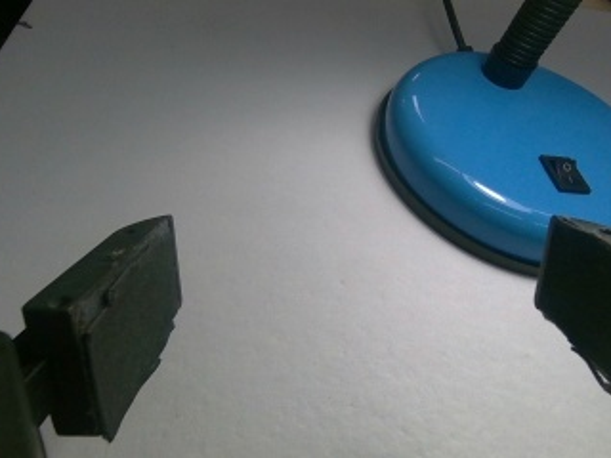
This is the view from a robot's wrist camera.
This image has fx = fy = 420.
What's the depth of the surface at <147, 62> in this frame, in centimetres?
22 cm
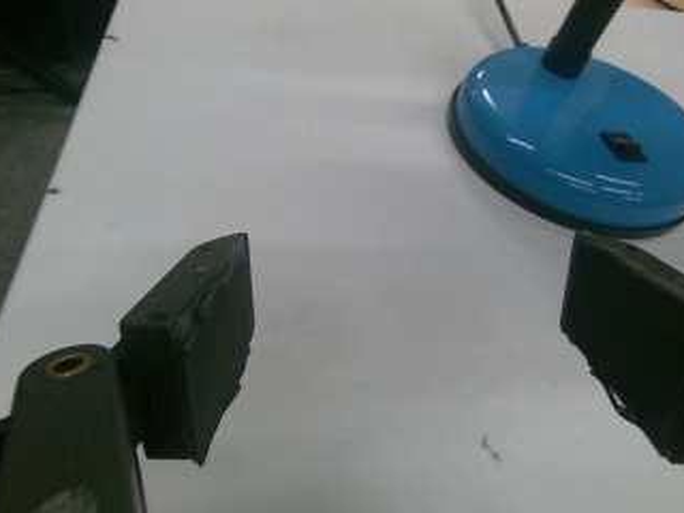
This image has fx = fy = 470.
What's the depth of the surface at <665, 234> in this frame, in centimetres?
22 cm
